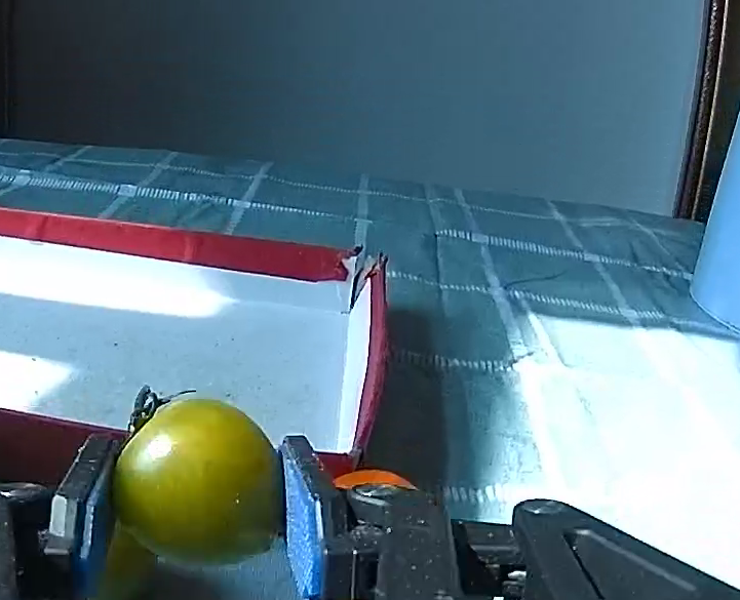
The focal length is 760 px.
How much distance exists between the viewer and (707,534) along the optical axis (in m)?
0.274

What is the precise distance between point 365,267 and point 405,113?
84.7cm

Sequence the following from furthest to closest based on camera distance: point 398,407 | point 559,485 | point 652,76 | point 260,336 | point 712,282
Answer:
point 652,76, point 712,282, point 260,336, point 398,407, point 559,485

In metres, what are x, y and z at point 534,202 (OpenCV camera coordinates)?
(0.162, -0.092, 0.736)

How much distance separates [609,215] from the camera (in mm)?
732

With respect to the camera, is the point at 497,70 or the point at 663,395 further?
the point at 497,70

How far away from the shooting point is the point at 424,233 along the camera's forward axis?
0.583m

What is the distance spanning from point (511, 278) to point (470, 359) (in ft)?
0.459

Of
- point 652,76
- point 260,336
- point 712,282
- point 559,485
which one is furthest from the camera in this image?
point 652,76

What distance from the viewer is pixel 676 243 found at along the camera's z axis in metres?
0.679

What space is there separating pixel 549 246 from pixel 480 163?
2.063ft

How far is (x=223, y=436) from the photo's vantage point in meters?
0.122

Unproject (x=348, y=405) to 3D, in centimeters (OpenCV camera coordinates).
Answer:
(-0.9, 4.5, 32.8)

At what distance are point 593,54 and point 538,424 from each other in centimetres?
90.4

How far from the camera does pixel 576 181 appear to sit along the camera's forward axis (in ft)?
3.824

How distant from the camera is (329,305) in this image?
0.416 m

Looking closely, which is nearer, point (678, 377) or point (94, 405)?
point (94, 405)

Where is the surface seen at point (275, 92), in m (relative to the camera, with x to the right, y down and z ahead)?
(-0.152, -0.347, 1.251)

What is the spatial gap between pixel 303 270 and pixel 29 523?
0.327 metres

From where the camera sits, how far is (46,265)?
404mm

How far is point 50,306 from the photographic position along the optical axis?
14.60 inches

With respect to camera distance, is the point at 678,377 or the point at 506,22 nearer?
the point at 678,377

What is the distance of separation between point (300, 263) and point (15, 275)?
160mm
